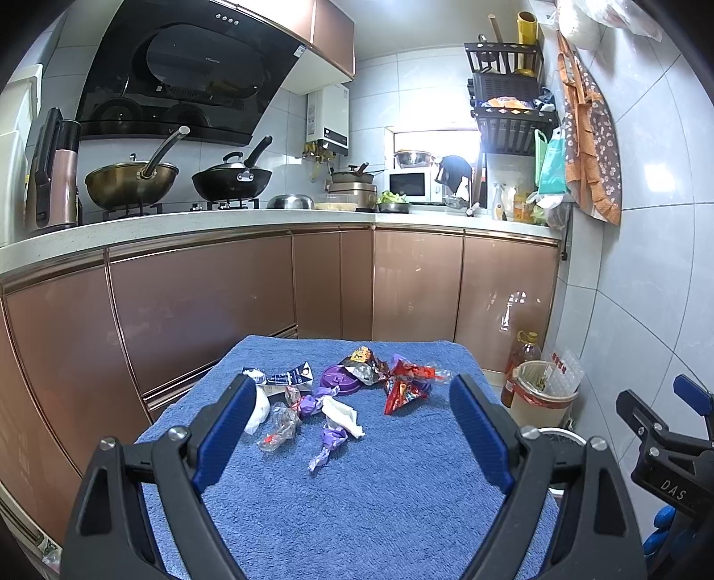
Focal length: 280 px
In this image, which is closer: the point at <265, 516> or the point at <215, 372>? the point at <265, 516>
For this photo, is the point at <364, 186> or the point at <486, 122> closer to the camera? the point at <486, 122>
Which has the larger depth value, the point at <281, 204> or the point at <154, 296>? the point at <281, 204>
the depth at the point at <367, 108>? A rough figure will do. 1706 mm
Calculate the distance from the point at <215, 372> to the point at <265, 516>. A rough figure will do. 373 mm
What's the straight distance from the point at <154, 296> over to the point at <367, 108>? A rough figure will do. 1966 mm
